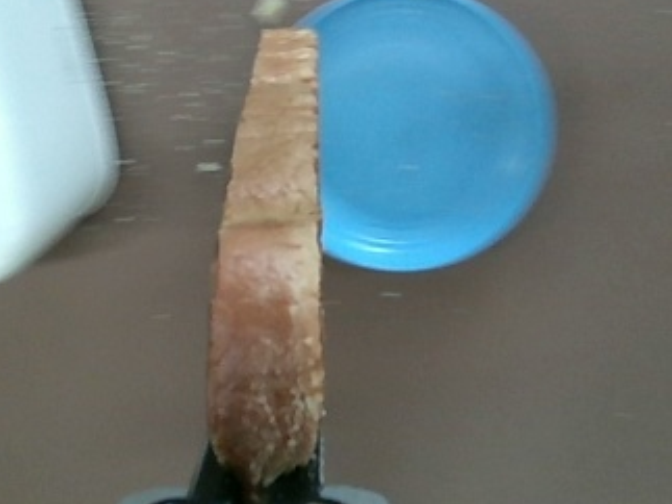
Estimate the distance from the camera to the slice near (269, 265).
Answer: I'd say 13.9 centimetres.
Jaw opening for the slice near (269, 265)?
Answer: roughly 1.9 centimetres
